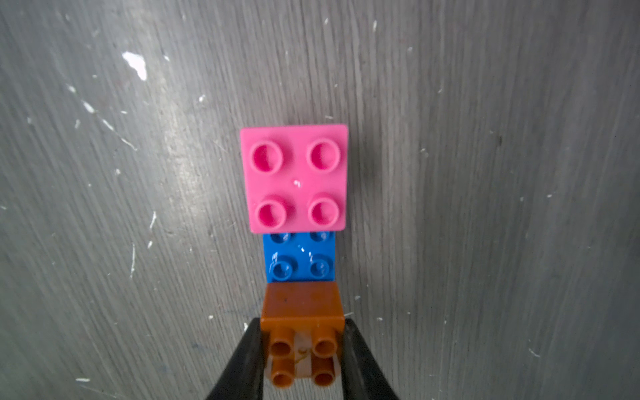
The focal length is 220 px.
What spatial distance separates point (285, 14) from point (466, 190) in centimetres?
11.0

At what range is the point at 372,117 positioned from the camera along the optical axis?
3.92 inches

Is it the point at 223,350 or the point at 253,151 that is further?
the point at 223,350

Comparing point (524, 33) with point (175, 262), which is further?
point (175, 262)

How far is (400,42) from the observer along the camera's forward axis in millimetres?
91

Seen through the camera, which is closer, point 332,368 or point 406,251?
point 332,368

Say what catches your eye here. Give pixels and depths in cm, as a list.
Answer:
- orange brick (300, 299): 8.7 cm
- blue bar (299, 257): 9.2 cm
- pink brick (294, 179): 6.9 cm

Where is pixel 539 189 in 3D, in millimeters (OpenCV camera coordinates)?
(115, -5, 112)

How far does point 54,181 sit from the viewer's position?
0.105 meters

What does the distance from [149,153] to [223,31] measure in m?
0.059

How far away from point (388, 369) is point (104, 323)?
175mm

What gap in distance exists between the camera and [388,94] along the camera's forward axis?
97 millimetres

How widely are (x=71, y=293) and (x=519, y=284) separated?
0.253m

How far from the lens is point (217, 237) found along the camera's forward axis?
0.116 m

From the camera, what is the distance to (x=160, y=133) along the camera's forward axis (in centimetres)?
10.0

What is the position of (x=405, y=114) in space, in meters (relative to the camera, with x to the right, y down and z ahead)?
(0.042, -0.036, 0.100)

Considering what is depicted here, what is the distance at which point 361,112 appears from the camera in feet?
0.325

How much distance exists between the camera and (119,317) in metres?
0.129
